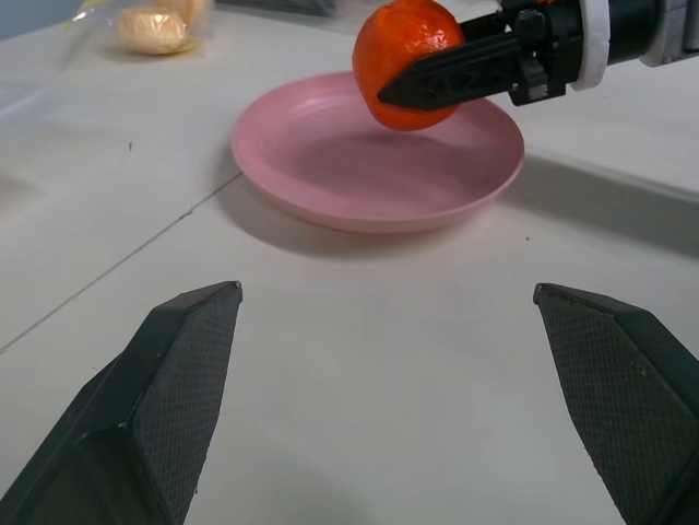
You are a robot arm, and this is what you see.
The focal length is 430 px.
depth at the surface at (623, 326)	7.2 centimetres
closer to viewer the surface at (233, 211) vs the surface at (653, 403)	the surface at (653, 403)
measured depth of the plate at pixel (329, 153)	30.5 centimetres
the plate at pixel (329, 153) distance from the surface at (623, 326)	25.6 centimetres
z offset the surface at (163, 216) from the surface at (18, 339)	6.3 centimetres
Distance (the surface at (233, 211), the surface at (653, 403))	24.3 centimetres
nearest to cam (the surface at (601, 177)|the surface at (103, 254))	the surface at (103, 254)
